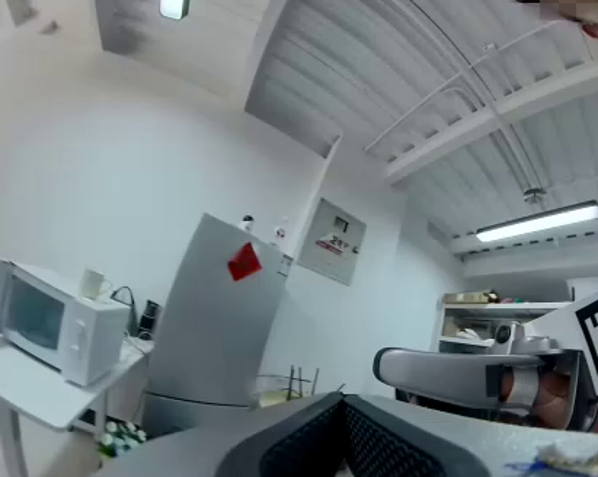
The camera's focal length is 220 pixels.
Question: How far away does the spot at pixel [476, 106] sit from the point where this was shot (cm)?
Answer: 117.4 centimeters

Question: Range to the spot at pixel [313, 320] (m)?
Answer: 1.497 meters

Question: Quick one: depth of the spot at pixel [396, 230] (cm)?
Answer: 195.8 centimeters

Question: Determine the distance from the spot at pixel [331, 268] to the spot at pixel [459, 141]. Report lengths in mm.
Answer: 1363 millimeters

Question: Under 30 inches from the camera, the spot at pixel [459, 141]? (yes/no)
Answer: no

